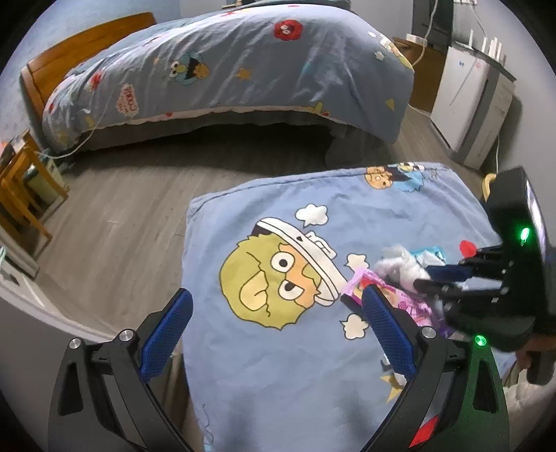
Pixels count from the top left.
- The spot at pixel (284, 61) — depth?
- 44 cm
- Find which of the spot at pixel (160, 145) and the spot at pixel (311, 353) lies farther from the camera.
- The spot at pixel (160, 145)
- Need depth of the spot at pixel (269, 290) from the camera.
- 23 cm
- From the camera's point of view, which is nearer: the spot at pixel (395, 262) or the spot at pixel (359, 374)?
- The spot at pixel (359, 374)
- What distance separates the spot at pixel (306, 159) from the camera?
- 72 cm
